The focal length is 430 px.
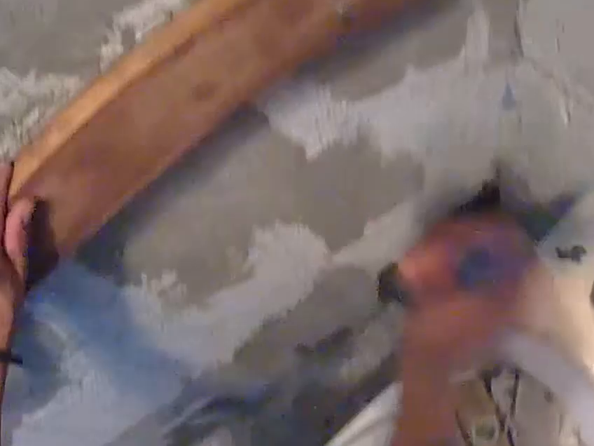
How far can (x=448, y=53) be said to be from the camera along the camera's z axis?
1.631ft

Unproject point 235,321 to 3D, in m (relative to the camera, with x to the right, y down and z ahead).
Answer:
(-0.102, 0.159, 0.688)

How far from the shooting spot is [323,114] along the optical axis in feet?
1.52

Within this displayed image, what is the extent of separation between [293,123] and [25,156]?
26.7 cm

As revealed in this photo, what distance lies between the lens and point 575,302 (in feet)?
1.33

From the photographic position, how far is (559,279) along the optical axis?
427 mm

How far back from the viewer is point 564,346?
0.41 meters

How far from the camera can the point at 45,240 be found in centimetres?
29.4

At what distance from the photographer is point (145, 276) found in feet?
1.60

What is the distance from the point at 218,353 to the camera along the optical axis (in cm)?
72.4

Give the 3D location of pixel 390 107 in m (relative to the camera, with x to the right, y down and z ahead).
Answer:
(0.115, -0.145, 0.517)

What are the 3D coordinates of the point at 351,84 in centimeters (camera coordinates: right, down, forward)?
(5.7, -15.2, 45.2)

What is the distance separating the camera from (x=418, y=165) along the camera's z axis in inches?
25.68
